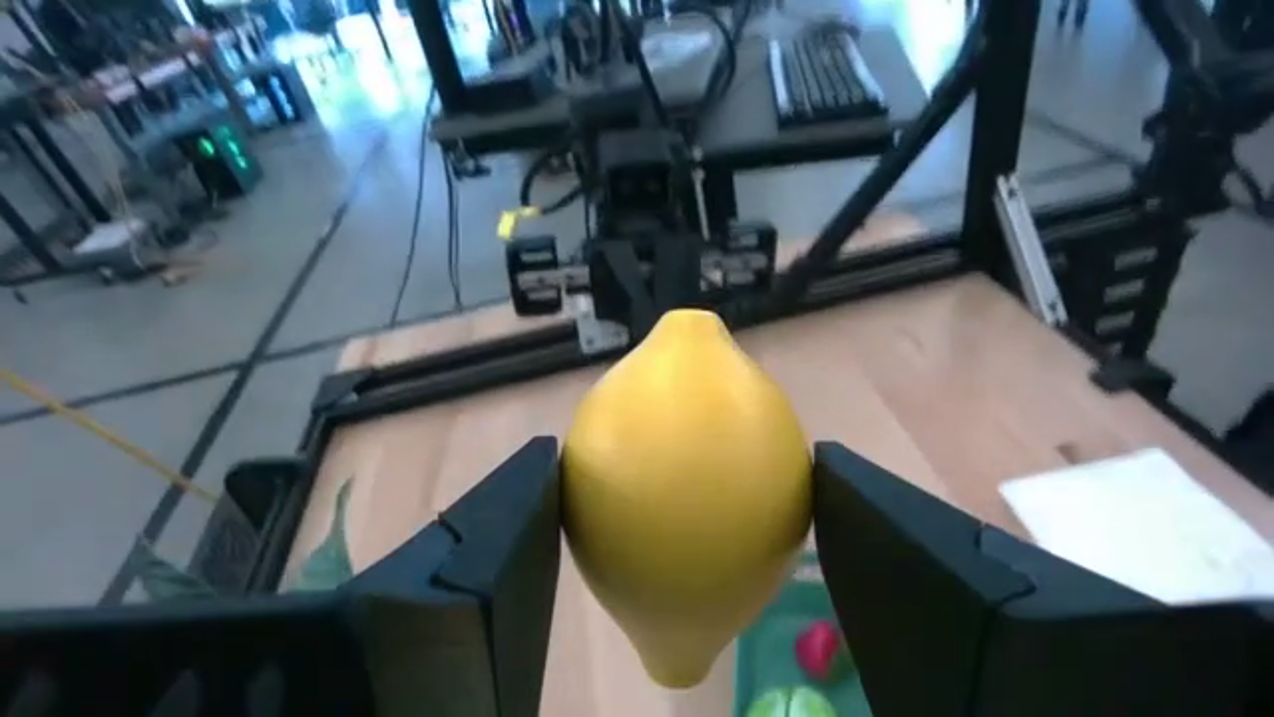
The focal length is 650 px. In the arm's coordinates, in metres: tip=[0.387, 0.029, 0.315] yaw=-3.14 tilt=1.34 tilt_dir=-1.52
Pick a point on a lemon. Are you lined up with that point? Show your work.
Lemon: at (691, 484)
Going straight down, the gripper lands at: (702, 477)
Error right in the picture ≈ 0.000 m
Error up in the picture ≈ -0.014 m
Picture right, in the arm's axes = (cos(yaw), sin(yaw)) = (cos(-3.14), sin(-3.14)) = (-1.000, -0.002)
Picture up, in the arm's axes = (-sin(yaw), cos(yaw)) = (0.002, -1.000)
Move = error right · picture right + error up · picture up = 0.000 · (-1.000, -0.002) + (-0.014) · (0.002, -1.000) = (0.000, 0.014) m
Target = tip + move = (0.387, 0.029) + (0.000, 0.014) = (0.387, 0.043) m
Length of the move = √(0.000² + 0.014²) = 0.014 m
Lined up (within 0.02 m)? 0.014 < 0.02, so yes
